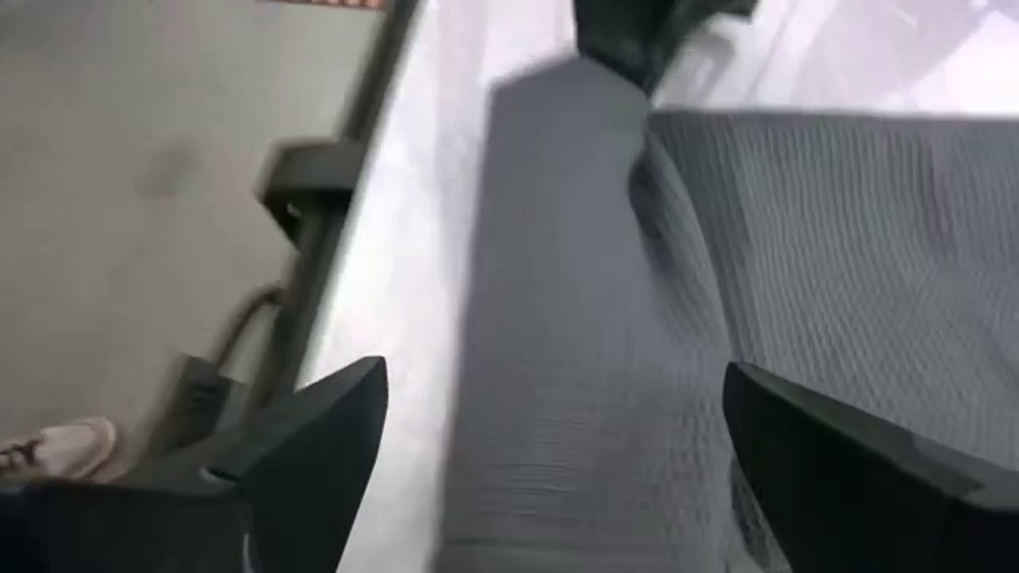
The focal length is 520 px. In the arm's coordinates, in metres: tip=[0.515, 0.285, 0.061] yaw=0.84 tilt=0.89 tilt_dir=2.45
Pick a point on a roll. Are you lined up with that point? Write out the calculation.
Roll: pixel (558, 397)
Spot straight below the gripper: (552, 440)
Gap right in the image ≈ 0.002 m
Gap up in the image ≈ 0.013 m
Image right, in the arm's axes = (cos(yaw), sin(yaw)) = (cos(0.84), sin(0.84)) = (0.667, 0.745)
Image up, in the arm's axes = (-sin(yaw), cos(yaw)) = (-0.745, 0.667)
Move = gap right × image right + gap up × image up = 0.002 × (0.667, 0.745) + 0.013 × (-0.745, 0.667) = (-0.008, 0.010) m
New position = tip + move = (0.515, 0.285) + (-0.008, 0.010) = (0.507, 0.295) m
Distance to move = √((-0.008)² + 0.010²) = 0.013 m
Lined up (within 0.02 m)? 0.013 < 0.02, so yes
